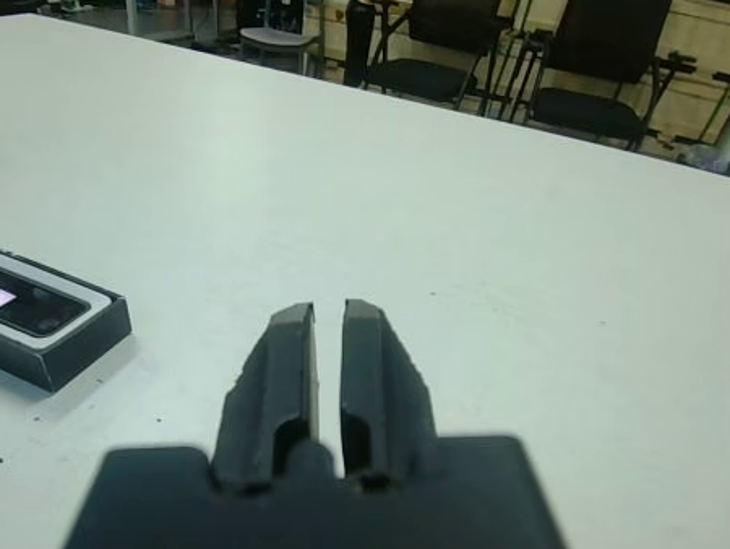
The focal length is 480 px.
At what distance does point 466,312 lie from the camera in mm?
284

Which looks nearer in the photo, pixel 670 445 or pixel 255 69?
pixel 670 445

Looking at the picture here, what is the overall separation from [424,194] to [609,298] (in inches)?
6.51

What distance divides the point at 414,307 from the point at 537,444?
102 mm

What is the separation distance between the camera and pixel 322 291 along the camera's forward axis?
280 millimetres

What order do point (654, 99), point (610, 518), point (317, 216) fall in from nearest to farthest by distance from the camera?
point (610, 518) → point (317, 216) → point (654, 99)

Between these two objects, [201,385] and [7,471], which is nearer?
[7,471]

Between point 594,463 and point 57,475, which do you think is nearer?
point 57,475

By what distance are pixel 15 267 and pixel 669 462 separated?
1.037 ft

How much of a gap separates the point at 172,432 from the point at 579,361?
0.685 feet

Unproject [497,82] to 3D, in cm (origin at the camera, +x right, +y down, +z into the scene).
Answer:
(67.8, -98.5, 269.6)

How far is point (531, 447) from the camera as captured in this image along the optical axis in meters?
0.208

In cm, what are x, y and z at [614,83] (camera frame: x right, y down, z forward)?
(114.5, -87.0, 243.8)

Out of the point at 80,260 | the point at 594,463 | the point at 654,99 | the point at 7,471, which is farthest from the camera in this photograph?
the point at 654,99

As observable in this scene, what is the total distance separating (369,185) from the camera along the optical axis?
416 millimetres

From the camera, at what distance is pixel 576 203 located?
445 mm

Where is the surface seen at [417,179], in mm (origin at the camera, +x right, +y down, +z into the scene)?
(46, -82, 441)

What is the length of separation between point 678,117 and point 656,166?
2.444 metres

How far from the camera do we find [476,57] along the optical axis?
2466 mm

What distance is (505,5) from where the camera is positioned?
2.669m

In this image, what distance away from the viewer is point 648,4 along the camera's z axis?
2.266 meters

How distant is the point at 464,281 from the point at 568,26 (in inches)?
97.15

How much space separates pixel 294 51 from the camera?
246.5 cm
